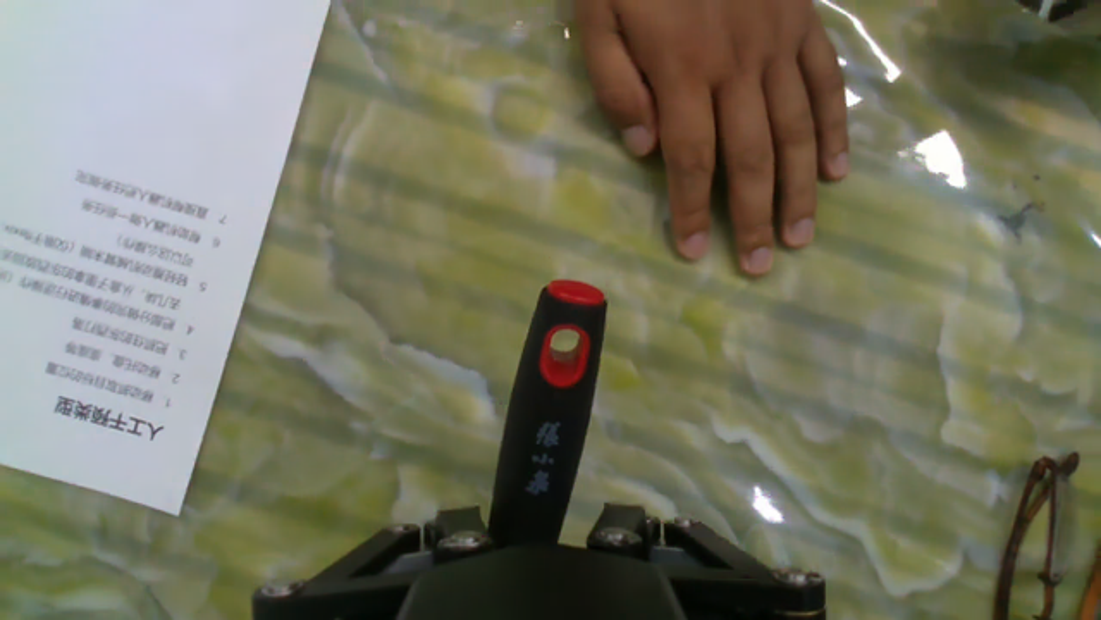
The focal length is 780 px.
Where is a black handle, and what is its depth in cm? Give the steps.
Position in the image: (559, 360)
Endpoints: (510, 408), (587, 424)
Apparent size = sqrt((587 - 510)^2 + (424 - 408)^2) = 79 px
Real size: about 2.4 cm
Depth = focal length * real size / apparent size = 780 * 2.4 / 79 = 23.7 cm
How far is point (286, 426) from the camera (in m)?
0.36
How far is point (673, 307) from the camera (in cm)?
37.5
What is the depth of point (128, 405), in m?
0.36
